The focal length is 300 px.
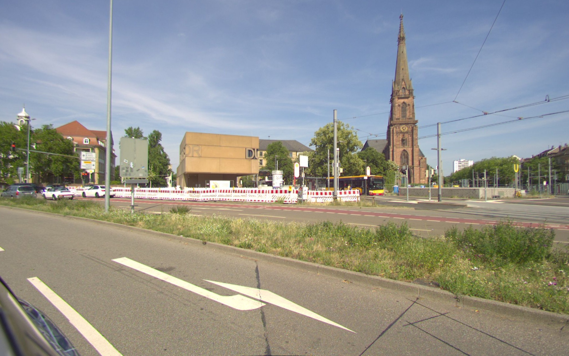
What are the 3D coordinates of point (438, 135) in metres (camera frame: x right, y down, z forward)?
(14.69, -3.78, 27.38)

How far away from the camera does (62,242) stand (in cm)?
751

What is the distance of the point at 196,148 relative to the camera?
35.4 meters

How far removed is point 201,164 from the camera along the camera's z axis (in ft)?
117

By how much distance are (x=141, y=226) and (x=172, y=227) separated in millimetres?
1298

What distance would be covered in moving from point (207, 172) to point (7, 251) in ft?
96.5

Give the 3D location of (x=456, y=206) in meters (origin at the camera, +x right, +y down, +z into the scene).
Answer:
(13.92, 2.22, 23.30)

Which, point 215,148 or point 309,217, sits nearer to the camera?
point 309,217

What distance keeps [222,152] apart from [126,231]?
91.8 feet

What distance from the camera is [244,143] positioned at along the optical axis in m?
37.7

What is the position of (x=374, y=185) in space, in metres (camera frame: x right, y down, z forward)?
(13.45, 1.24, 41.97)

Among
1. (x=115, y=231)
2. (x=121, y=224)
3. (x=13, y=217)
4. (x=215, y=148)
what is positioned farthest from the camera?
(x=215, y=148)

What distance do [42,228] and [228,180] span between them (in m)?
30.8

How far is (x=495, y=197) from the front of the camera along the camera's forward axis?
122 ft

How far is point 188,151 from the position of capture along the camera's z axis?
35.1 metres

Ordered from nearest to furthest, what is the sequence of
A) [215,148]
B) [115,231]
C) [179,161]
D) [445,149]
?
[115,231], [445,149], [215,148], [179,161]

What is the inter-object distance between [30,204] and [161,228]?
15669 mm

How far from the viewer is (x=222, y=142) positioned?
3658cm

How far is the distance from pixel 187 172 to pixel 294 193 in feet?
60.2

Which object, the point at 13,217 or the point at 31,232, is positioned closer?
the point at 31,232

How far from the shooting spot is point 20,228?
10.2 meters

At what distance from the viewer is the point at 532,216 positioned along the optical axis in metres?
14.8

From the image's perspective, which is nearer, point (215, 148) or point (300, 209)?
point (300, 209)
